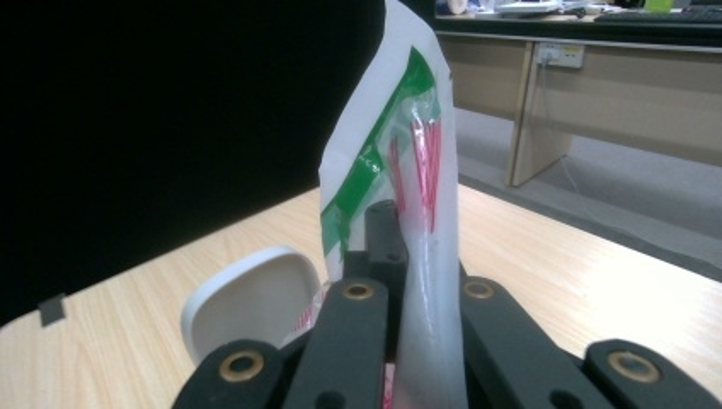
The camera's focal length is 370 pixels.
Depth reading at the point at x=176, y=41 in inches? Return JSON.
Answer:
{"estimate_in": 23.0}
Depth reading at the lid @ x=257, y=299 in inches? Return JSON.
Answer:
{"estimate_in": 7.5}
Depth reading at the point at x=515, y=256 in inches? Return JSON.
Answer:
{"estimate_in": 17.5}
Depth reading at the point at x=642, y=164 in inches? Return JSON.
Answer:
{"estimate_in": 76.3}
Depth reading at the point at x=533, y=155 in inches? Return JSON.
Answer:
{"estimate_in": 70.9}
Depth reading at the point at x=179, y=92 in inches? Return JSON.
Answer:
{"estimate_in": 24.0}
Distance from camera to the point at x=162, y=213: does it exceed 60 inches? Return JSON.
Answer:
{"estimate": false}
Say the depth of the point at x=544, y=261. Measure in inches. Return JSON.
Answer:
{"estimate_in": 17.0}
